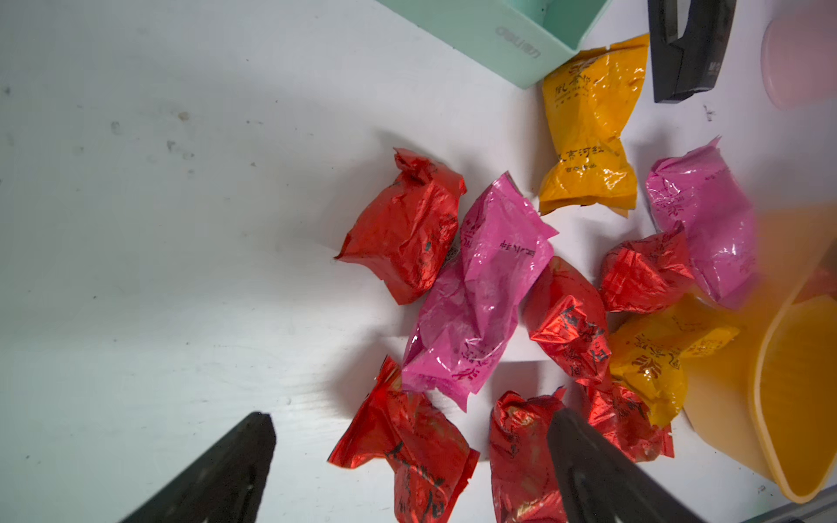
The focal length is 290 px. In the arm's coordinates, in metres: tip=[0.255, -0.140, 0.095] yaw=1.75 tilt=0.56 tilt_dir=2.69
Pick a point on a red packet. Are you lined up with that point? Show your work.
Red packet: pixel (399, 238)
Spot straight below the gripper: (366, 344)
Error right in the picture ≈ 0.012 m
Error up in the picture ≈ 0.058 m
Picture right, in the arm's axes = (cos(yaw), sin(yaw)) = (cos(1.75), sin(1.75)) = (-0.178, 0.984)
Picture up, in the arm's axes = (-sin(yaw), cos(yaw)) = (-0.984, -0.178)
Move = error right · picture right + error up · picture up = 0.012 · (-0.178, 0.984) + 0.058 · (-0.984, -0.178) = (-0.059, 0.001) m
Target = tip + move = (0.255, -0.140) + (-0.059, 0.001) = (0.196, -0.139) m
Distance to move = √((-0.059)² + 0.001²) = 0.059 m
Lined up (within 0.02 m)? 0.059 ≥ 0.02, so no
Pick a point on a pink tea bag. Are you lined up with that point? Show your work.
Pink tea bag: pixel (466, 324)
Spot straight below the gripper: (366, 344)
Error right in the picture ≈ 0.047 m
Error up in the picture ≈ 0.016 m
Picture right, in the arm's axes = (cos(yaw), sin(yaw)) = (cos(1.75), sin(1.75)) = (-0.178, 0.984)
Picture up, in the arm's axes = (-sin(yaw), cos(yaw)) = (-0.984, -0.178)
Move = error right · picture right + error up · picture up = 0.047 · (-0.178, 0.984) + 0.016 · (-0.984, -0.178) = (-0.024, 0.043) m
Target = tip + move = (0.255, -0.140) + (-0.024, 0.043) = (0.231, -0.097) m
Distance to move = √((-0.024)² + 0.043²) = 0.049 m
Lined up (within 0.02 m)? 0.049 ≥ 0.02, so no
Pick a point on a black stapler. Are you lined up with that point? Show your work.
Black stapler: pixel (687, 59)
Spot straight below the gripper: (366, 344)
Error right in the picture ≈ 0.256 m
Error up in the picture ≈ 0.196 m
Picture right, in the arm's axes = (cos(yaw), sin(yaw)) = (cos(1.75), sin(1.75)) = (-0.178, 0.984)
Picture up, in the arm's axes = (-sin(yaw), cos(yaw)) = (-0.984, -0.178)
Move = error right · picture right + error up · picture up = 0.256 · (-0.178, 0.984) + 0.196 · (-0.984, -0.178) = (-0.238, 0.217) m
Target = tip + move = (0.255, -0.140) + (-0.238, 0.217) = (0.017, 0.077) m
Distance to move = √((-0.238)² + 0.217²) = 0.322 m
Lined up (within 0.02 m)? 0.322 ≥ 0.02, so no
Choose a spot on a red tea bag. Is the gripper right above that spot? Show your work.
Red tea bag: pixel (646, 269)
Spot straight below the gripper: (366, 344)
Error right in the picture ≈ 0.186 m
Error up in the picture ≈ 0.039 m
Picture right, in the arm's axes = (cos(yaw), sin(yaw)) = (cos(1.75), sin(1.75)) = (-0.178, 0.984)
Picture up, in the arm's axes = (-sin(yaw), cos(yaw)) = (-0.984, -0.178)
Move = error right · picture right + error up · picture up = 0.186 · (-0.178, 0.984) + 0.039 · (-0.984, -0.178) = (-0.071, 0.176) m
Target = tip + move = (0.255, -0.140) + (-0.071, 0.176) = (0.184, 0.036) m
Distance to move = √((-0.071)² + 0.176²) = 0.190 m
Lined up (within 0.02 m)? 0.190 ≥ 0.02, so no
